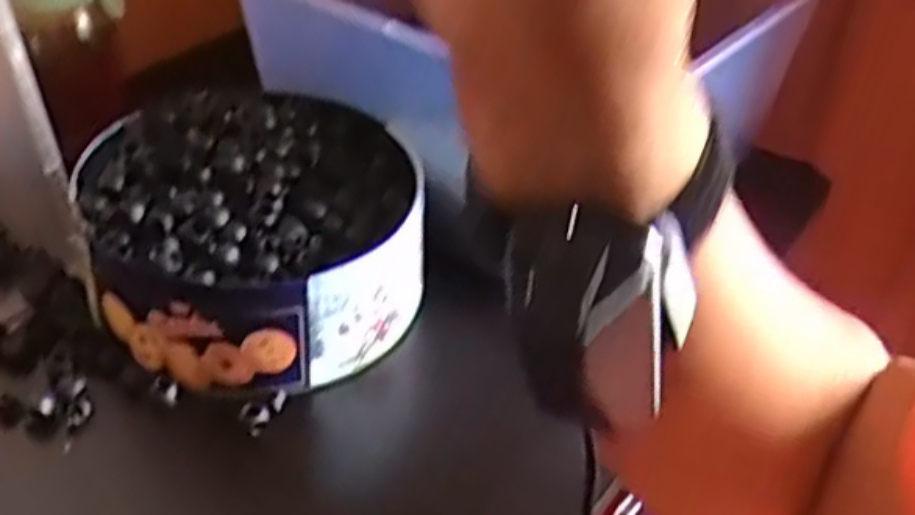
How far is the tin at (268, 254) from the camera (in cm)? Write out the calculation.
Opposite edges: (72, 191), (423, 191)
Real span ≈ 19.1 cm
Span in pixels = 423 − 72 = 351 px
Focal length ≈ 970 px
Distance from the camera = focal length × real span / span in pixels = 970 × 19.1 / 351 = 52.8 cm
